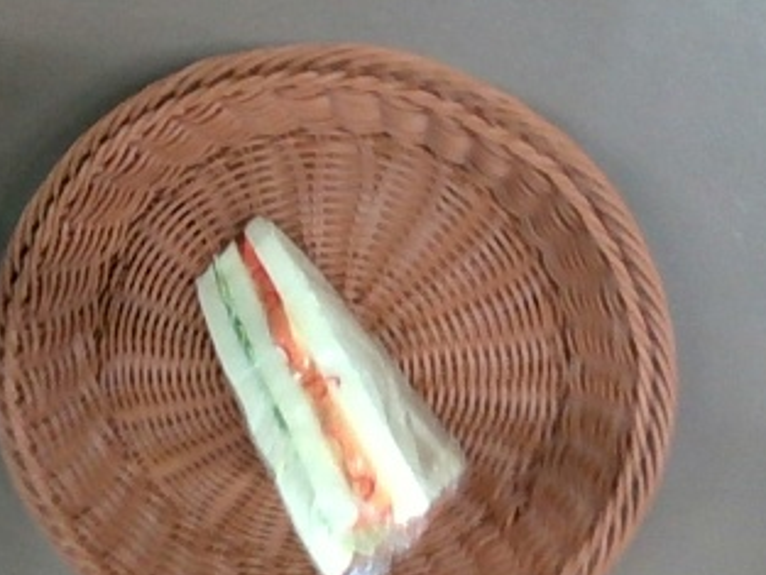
Q1. If each were laid down on its own shelf, which would need the shorter shelf, the basket at (471,231) or the sandwich at (360,461)?
A1. the sandwich

Q2. If claim one is that the sandwich at (360,461) is narrower than the basket at (471,231) and claim two is that the sandwich at (360,461) is wider than the basket at (471,231), which is mistaken, claim two or claim one?
A2. claim two

